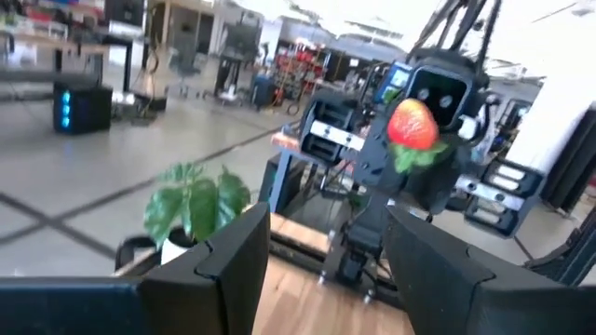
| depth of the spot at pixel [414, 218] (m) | 0.09 |
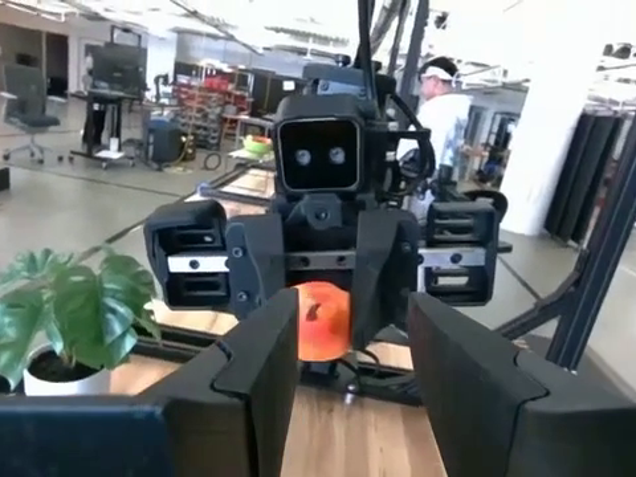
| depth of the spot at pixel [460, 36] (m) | 4.83 |
